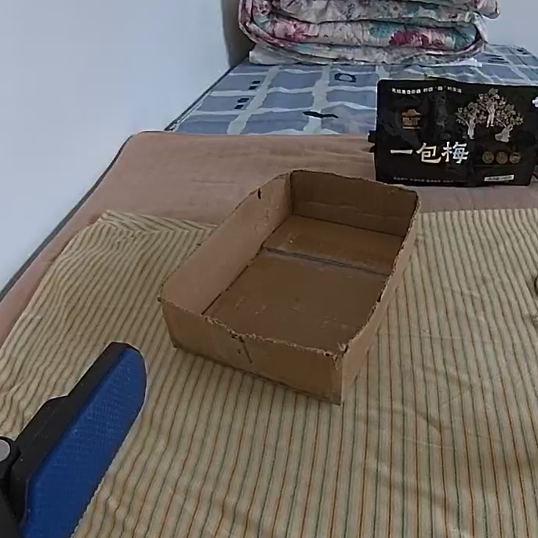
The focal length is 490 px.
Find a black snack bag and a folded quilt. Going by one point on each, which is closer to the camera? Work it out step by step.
Black snack bag: pixel (456, 142), depth ≈ 65.7 cm
Folded quilt: pixel (362, 9), depth ≈ 129.3 cm
Comparison: 65.7 < 129.3
Closer: black snack bag
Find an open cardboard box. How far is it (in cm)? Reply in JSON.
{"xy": [292, 283], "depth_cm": 48.1}
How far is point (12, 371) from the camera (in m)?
0.36
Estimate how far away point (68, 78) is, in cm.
58.8
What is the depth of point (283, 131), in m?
0.87
